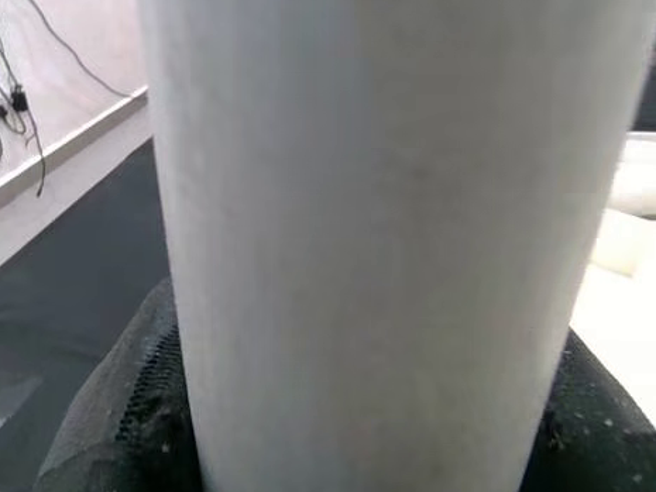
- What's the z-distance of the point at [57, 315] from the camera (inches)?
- Roughly 12.0 in.
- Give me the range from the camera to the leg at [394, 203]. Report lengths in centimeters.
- Roughly 4.9 cm.
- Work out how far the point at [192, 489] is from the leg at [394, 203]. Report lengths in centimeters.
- Roughly 3.8 cm.
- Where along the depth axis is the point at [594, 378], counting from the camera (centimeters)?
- Roughly 6.8 cm.
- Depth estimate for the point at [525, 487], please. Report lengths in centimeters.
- Roughly 6.4 cm.
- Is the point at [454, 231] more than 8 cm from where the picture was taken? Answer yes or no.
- No.
